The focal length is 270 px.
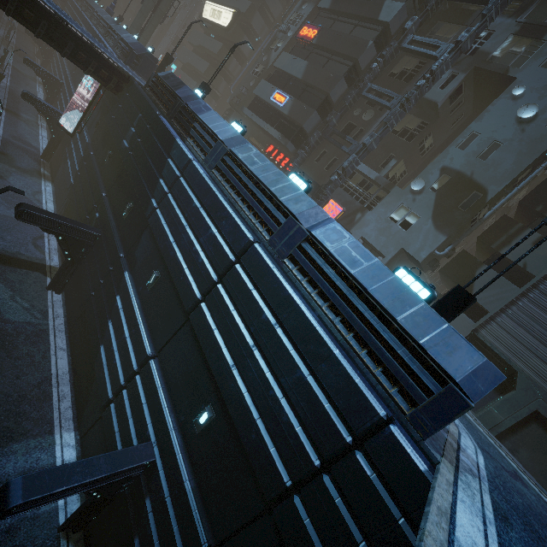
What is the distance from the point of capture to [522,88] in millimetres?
16656

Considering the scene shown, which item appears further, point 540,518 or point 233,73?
point 233,73

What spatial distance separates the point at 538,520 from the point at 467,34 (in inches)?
961

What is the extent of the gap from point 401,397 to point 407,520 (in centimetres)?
208

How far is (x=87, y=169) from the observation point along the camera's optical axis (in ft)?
65.7

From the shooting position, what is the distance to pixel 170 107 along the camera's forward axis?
1559cm

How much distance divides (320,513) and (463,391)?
12.8 ft

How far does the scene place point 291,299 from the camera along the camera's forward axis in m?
7.42

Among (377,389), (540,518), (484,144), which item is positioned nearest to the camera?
(377,389)

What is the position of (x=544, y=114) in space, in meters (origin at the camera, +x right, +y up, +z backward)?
(15.64, 9.19, -15.77)

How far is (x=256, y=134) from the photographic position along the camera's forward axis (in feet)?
98.0

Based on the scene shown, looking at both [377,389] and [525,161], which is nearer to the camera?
[377,389]

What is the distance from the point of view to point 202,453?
8078 mm

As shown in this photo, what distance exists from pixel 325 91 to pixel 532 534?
84.0 feet

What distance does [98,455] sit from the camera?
305 inches

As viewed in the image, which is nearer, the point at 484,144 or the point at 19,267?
the point at 19,267

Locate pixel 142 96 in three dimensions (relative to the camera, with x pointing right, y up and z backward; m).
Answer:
(-8.27, 11.18, -17.23)

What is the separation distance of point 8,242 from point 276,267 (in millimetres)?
18685

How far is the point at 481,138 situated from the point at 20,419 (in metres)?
28.3

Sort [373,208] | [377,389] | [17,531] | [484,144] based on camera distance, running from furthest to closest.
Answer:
[373,208]
[484,144]
[17,531]
[377,389]

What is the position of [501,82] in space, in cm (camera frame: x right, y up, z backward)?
(1509, 1266, -1812)

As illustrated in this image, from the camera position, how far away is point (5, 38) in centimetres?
4434

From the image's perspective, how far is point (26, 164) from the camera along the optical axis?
24.0 m
